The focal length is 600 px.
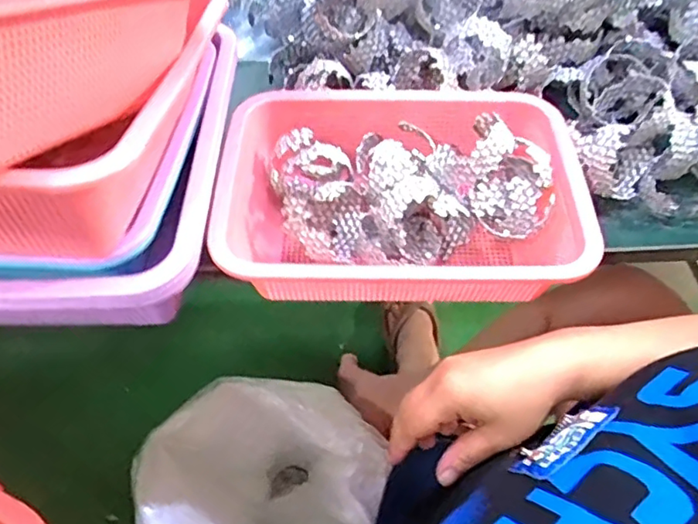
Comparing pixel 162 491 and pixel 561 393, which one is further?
pixel 162 491

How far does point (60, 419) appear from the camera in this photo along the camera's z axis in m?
1.168

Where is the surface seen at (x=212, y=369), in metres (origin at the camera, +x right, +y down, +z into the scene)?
(-0.280, 0.221, 1.234)

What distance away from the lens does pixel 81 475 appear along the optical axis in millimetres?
1162

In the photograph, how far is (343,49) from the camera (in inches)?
21.82

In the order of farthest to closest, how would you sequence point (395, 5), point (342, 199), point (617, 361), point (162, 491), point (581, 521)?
point (162, 491)
point (395, 5)
point (342, 199)
point (617, 361)
point (581, 521)

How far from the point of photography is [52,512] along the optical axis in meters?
1.139

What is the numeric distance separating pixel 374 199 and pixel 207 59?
185 millimetres

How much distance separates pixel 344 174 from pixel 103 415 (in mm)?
925

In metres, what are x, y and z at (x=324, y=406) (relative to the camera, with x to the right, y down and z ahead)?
(-0.031, 0.182, 0.760)

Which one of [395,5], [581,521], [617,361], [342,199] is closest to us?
[581,521]

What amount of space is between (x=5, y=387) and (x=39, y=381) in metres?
0.060

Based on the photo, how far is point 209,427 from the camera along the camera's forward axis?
79.2cm

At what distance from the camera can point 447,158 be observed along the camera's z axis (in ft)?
1.553

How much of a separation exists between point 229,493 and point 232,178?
51.2 cm

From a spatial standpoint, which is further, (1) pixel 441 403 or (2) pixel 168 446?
(2) pixel 168 446

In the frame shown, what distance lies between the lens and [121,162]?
0.308 m

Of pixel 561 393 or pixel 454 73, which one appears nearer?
pixel 561 393

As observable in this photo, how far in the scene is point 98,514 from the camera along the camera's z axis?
115.7 cm

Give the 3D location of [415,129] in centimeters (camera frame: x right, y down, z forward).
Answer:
(5.5, -11.0, 49.6)

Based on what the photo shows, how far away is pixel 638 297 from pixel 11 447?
44.11 inches

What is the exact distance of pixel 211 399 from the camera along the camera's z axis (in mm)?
781

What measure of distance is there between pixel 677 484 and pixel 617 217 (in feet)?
1.080
